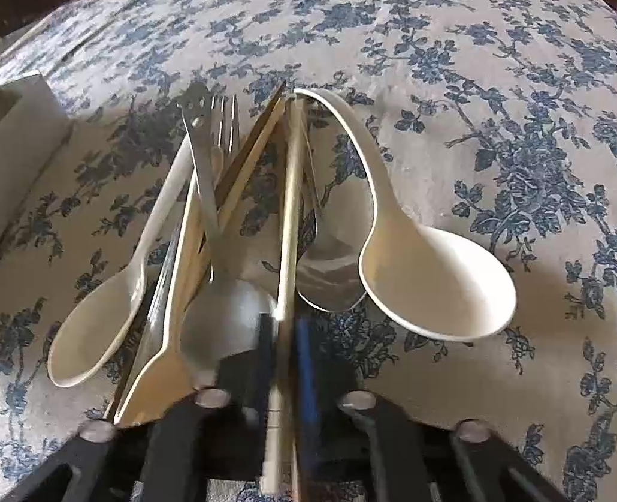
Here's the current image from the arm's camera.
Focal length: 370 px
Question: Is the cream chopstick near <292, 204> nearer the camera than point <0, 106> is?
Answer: yes

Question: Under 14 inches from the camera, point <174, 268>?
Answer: yes

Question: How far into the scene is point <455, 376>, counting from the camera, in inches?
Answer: 5

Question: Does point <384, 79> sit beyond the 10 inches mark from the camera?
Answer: no

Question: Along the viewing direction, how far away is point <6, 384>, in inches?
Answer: 5

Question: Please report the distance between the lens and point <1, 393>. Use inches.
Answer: 5

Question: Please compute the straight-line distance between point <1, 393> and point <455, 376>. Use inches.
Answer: 8

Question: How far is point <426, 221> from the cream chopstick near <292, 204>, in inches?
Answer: 2

